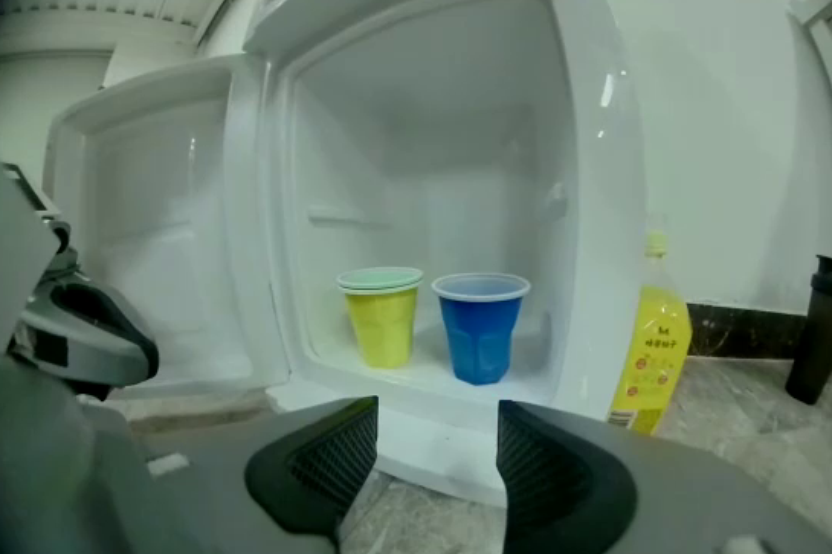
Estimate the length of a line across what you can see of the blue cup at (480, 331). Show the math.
Actual span ≈ 9.0 cm
Endpoints: (480, 273), (480, 385)
Apparent span = 385 - 273 = 112 px
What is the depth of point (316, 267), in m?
0.226
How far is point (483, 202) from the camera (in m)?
0.271
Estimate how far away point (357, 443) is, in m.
0.075
